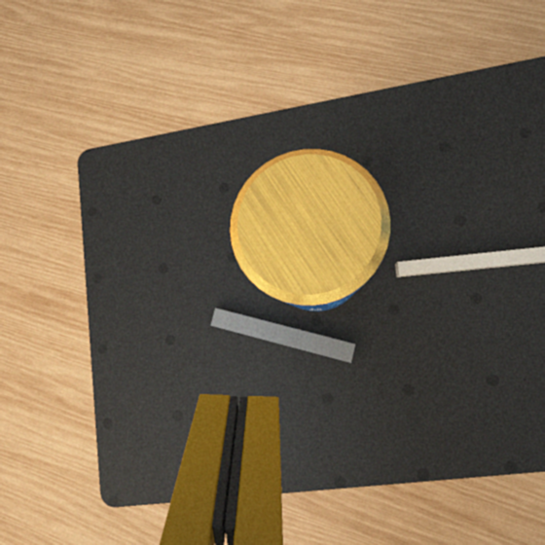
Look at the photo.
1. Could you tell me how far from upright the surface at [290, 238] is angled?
approximately 90 deg
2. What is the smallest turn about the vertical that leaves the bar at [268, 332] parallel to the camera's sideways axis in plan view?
approximately 14 deg
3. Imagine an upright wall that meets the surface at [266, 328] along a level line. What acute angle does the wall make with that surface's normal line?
approximately 1 deg
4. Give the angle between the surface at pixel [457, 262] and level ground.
approximately 0 deg
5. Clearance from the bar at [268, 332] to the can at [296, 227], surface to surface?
approximately 1.4cm
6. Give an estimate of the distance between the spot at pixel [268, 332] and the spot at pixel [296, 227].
approximately 12.7cm
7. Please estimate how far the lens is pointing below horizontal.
approximately 80 deg
